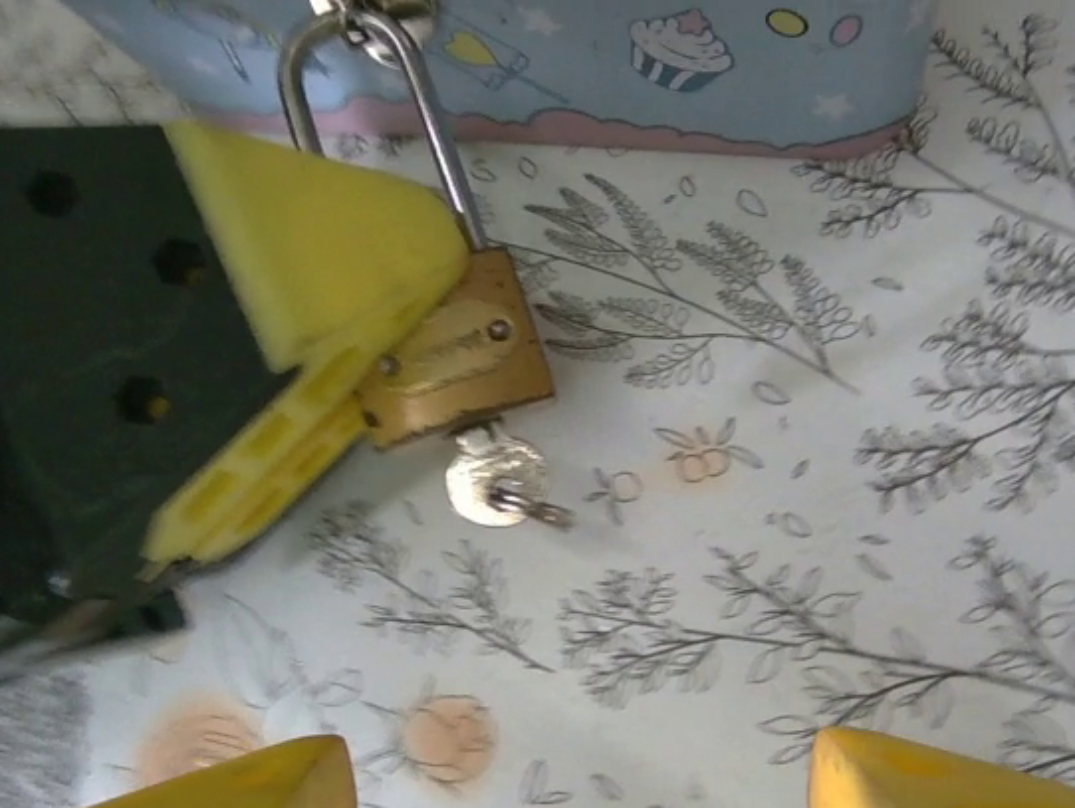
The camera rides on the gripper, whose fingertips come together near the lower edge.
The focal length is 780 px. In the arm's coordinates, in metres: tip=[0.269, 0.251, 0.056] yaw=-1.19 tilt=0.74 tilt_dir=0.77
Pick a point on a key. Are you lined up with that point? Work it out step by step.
Key: pixel (492, 483)
Going straight down, the gripper lands at: (662, 736)
Gap right in the picture ≈ -0.020 m
Gap up in the picture ≈ 0.040 m
Picture right, in the arm's axes = (cos(yaw), sin(yaw)) = (cos(-1.19), sin(-1.19)) = (0.372, -0.928)
Picture up, in the arm's axes = (-sin(yaw), cos(yaw)) = (0.928, 0.372)
Move = gap right × picture right + gap up × picture up = -0.020 × (0.372, -0.928) + 0.040 × (0.928, 0.372) = (0.030, 0.033) m
New position = tip + move = (0.269, 0.251) + (0.030, 0.033) = (0.299, 0.284) m
Distance to move = √(0.030² + 0.033²) = 0.045 m
Lined up (within 0.02 m)? 0.045 ≥ 0.02, so no
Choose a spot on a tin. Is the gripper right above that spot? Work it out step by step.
Tin: pixel (726, 82)
Going straight down, the gripper lands at: (662, 736)
Gap right in the picture ≈ 0.020 m
Gap up in the picture ≈ 0.105 m
Picture right, in the arm's axes = (cos(yaw), sin(yaw)) = (cos(-1.19), sin(-1.19)) = (0.372, -0.928)
Picture up, in the arm's axes = (-sin(yaw), cos(yaw)) = (0.928, 0.372)
Move = gap right × picture right + gap up × picture up = 0.020 × (0.372, -0.928) + 0.105 × (0.928, 0.372) = (0.105, 0.020) m
New position = tip + move = (0.269, 0.251) + (0.105, 0.020) = (0.374, 0.271) m
Distance to move = √(0.105² + 0.020²) = 0.107 m
Lined up (within 0.02 m)? 0.107 ≥ 0.02, so no
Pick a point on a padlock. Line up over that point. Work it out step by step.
Padlock: pixel (453, 358)
Going straight down, the gripper lands at: (662, 736)
Gap right in the picture ≈ -0.021 m
Gap up in the picture ≈ 0.057 m
Picture right, in the arm's axes = (cos(yaw), sin(yaw)) = (cos(-1.19), sin(-1.19)) = (0.372, -0.928)
Picture up, in the arm's axes = (-sin(yaw), cos(yaw)) = (0.928, 0.372)
Move = gap right × picture right + gap up × picture up = -0.021 × (0.372, -0.928) + 0.057 × (0.928, 0.372) = (0.045, 0.041) m
New position = tip + move = (0.269, 0.251) + (0.045, 0.041) = (0.314, 0.292) m
Distance to move = √(0.045² + 0.041²) = 0.061 m
Lined up to begin with (within 0.02 m)? 0.061 ≥ 0.02, so no
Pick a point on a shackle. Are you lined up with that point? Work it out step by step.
Shackle: pixel (443, 149)
Going straight down, the gripper lands at: (662, 736)
Gap right in the picture ≈ -0.023 m
Gap up in the picture ≈ 0.093 m
Picture right, in the arm's axes = (cos(yaw), sin(yaw)) = (cos(-1.19), sin(-1.19)) = (0.372, -0.928)
Picture up, in the arm's axes = (-sin(yaw), cos(yaw)) = (0.928, 0.372)
Move = gap right × picture right + gap up × picture up = -0.023 × (0.372, -0.928) + 0.093 × (0.928, 0.372) = (0.078, 0.056) m
New position = tip + move = (0.269, 0.251) + (0.078, 0.056) = (0.347, 0.307) m
Distance to move = √(0.078² + 0.056²) = 0.096 m
Lined up (within 0.02 m)? 0.096 ≥ 0.02, so no
